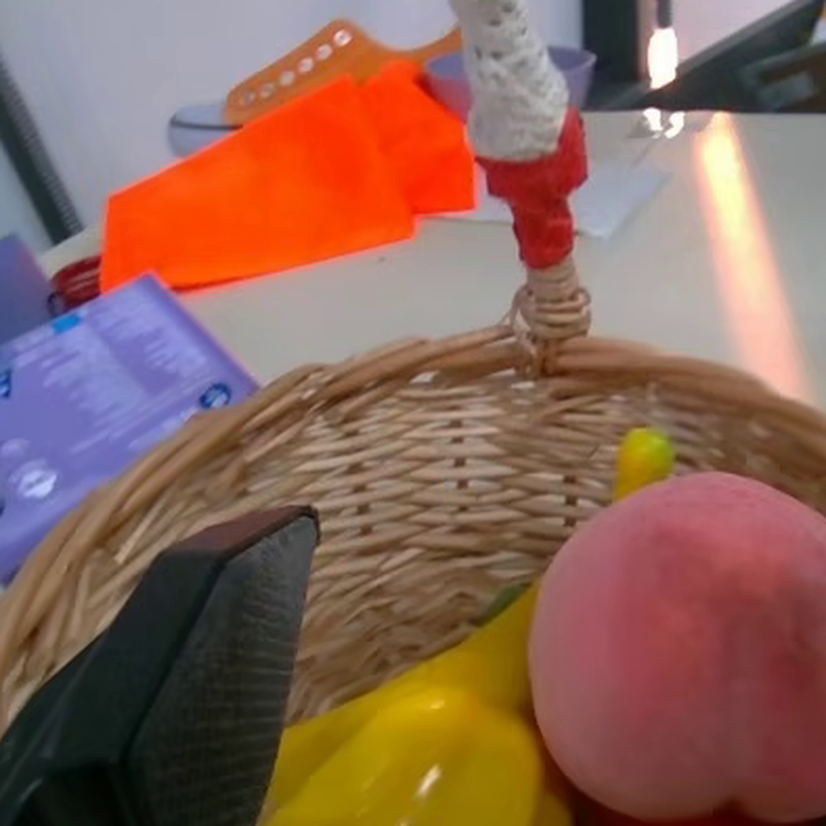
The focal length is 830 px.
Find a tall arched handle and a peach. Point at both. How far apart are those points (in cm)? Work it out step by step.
Tall arched handle: at (518, 97), depth ≈ 17.4 cm
Peach: at (711, 648), depth ≈ 13.6 cm
Gap in the image plane ≈ 11.3 cm
Depth gap = 17.4 − 13.6 = 3.8 cm
Total distance = √(gap in the image plane² + depth gap²) = √(11.3² + 3.8²) = 11.9 cm
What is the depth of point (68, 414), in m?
0.336
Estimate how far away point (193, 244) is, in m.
0.567
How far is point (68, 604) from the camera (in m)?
0.186
